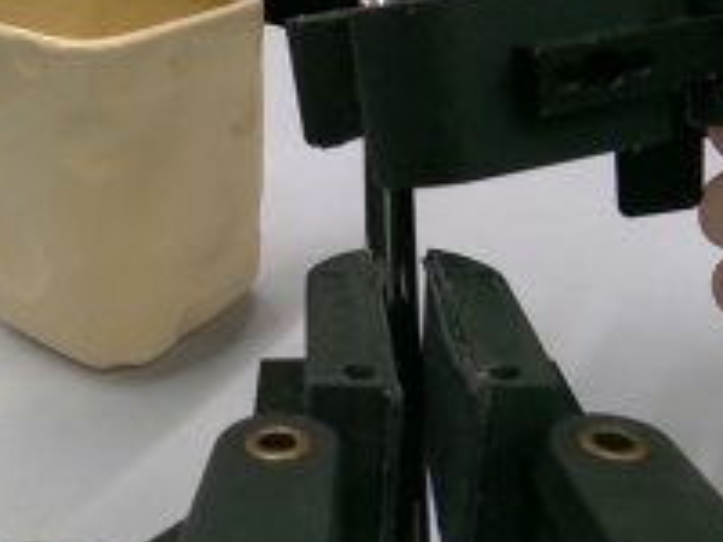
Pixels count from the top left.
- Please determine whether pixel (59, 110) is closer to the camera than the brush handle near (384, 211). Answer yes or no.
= No.
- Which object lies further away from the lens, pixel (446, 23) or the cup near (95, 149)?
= cup near (95, 149)
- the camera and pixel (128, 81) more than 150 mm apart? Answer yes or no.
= Yes.
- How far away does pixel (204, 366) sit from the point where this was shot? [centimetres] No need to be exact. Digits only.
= 26
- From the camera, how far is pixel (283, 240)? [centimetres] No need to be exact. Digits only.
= 33
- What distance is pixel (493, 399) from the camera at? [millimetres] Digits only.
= 77
